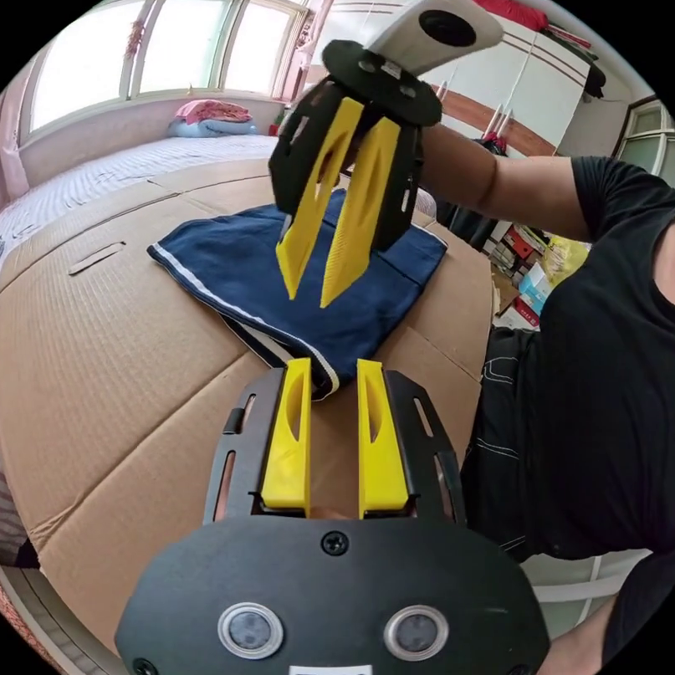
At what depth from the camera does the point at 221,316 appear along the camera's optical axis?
0.37m

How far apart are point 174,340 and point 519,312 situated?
334.0cm

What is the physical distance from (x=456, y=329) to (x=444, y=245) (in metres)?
0.48

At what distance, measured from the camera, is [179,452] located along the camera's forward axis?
222 millimetres

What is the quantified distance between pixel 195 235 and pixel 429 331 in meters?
0.56

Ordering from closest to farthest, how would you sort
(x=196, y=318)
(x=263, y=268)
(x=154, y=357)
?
(x=154, y=357)
(x=196, y=318)
(x=263, y=268)

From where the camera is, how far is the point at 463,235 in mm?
2501

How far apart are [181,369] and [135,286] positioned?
0.24 m

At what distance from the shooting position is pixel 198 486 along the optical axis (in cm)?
20.6

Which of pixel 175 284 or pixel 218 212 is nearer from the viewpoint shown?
pixel 175 284

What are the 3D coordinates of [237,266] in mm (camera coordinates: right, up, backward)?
(-194, 142, -428)

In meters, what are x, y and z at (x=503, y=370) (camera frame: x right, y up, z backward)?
(0.389, -0.067, -0.471)

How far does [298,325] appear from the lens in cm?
37.9

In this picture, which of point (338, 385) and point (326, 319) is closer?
point (338, 385)

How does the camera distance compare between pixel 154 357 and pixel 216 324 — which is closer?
pixel 154 357

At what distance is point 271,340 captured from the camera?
344mm

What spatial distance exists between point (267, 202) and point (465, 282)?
2.432ft

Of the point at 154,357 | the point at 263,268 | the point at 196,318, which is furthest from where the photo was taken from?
the point at 263,268

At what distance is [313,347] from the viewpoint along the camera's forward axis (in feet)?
1.17

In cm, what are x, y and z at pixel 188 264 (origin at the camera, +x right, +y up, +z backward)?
(-28.7, 14.8, -39.5)

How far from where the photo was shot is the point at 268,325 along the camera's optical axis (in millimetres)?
359

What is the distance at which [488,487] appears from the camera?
307mm

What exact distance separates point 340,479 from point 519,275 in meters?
3.73
